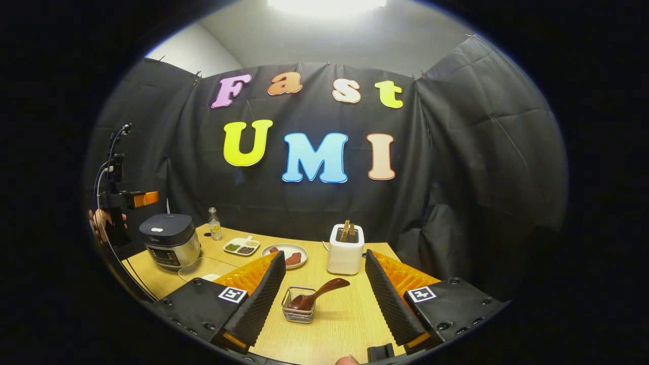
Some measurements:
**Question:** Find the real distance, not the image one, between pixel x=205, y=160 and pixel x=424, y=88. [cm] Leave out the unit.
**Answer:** 160.8

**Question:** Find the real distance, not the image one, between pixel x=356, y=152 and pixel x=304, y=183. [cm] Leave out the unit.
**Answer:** 34.6

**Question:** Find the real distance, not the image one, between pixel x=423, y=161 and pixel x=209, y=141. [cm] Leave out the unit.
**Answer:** 133.5

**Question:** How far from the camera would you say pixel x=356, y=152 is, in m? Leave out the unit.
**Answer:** 0.884

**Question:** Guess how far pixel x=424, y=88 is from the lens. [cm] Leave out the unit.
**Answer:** 81.1

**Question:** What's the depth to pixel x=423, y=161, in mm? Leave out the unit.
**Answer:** 849

